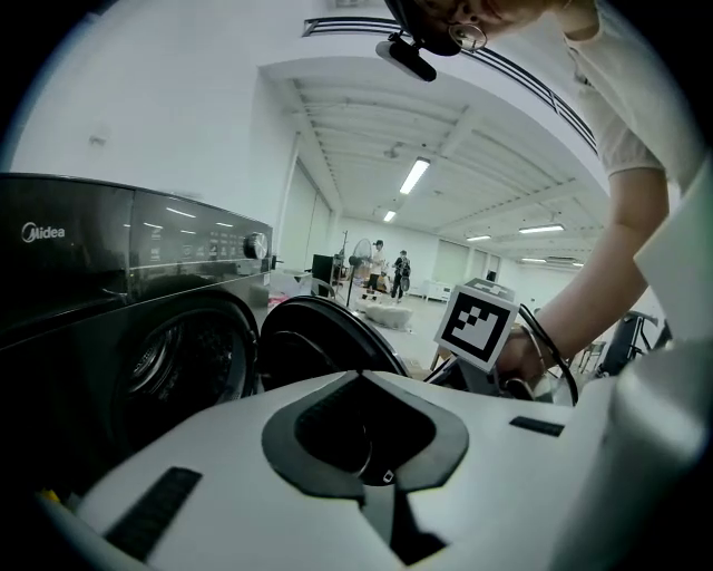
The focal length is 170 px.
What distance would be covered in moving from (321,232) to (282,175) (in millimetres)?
2924

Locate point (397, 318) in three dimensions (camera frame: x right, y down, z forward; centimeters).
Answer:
(76.5, 57.0, 299.3)

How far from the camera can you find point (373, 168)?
288.7cm

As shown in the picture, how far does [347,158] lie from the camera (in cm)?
270.8

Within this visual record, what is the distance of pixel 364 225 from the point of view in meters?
5.037

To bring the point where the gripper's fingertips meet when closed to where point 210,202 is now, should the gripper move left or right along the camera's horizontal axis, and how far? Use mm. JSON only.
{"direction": "left", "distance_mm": 1092}

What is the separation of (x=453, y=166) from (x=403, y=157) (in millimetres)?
856

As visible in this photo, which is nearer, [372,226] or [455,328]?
[455,328]

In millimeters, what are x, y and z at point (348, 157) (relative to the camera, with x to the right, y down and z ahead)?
(-136, -2411, 2656)

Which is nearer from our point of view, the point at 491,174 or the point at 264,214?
the point at 264,214

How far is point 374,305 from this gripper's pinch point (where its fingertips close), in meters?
3.078

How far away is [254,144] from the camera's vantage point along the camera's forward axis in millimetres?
1157

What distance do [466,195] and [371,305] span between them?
3093 mm

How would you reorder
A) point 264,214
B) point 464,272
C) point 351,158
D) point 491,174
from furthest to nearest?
1. point 464,272
2. point 351,158
3. point 491,174
4. point 264,214

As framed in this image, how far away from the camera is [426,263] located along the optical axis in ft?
15.987

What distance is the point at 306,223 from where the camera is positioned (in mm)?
3524

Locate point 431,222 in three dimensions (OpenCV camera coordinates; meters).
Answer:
(2.303, -1.965, 4.621)

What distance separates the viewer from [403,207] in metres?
4.514

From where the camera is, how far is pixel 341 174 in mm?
3347

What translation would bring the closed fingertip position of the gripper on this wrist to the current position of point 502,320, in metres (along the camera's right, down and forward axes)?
(0.126, -0.023, 0.011)

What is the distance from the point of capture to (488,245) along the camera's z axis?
14.708 ft

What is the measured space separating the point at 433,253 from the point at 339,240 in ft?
9.796

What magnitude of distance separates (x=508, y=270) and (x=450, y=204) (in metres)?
3.235

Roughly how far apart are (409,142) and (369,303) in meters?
2.903

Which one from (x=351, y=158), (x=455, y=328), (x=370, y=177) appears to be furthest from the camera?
(x=370, y=177)

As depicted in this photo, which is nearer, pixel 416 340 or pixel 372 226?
pixel 416 340

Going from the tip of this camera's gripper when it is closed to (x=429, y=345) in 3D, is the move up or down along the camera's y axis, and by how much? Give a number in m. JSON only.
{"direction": "down", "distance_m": 0.896}
